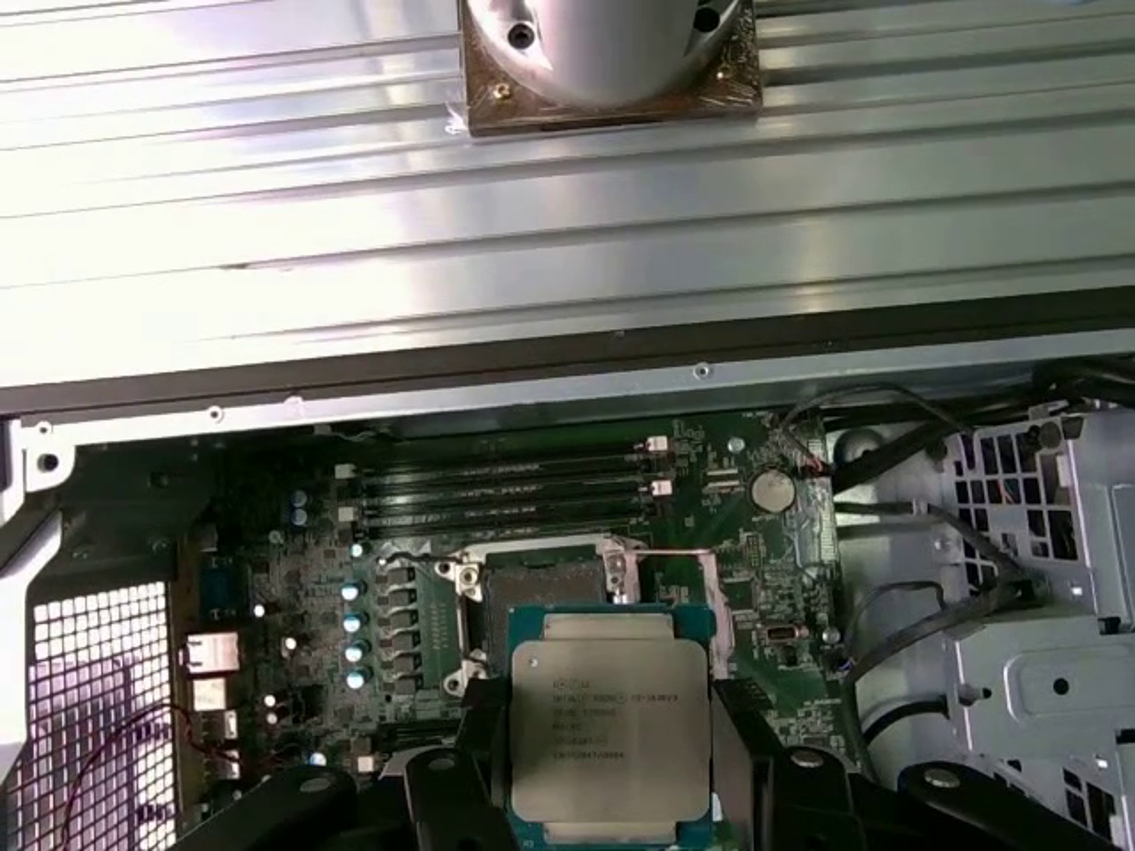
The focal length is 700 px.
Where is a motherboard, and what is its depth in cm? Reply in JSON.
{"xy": [373, 566], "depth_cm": 34.0}
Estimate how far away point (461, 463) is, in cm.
34.3
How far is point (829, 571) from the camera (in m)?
0.34
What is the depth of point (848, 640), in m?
0.31
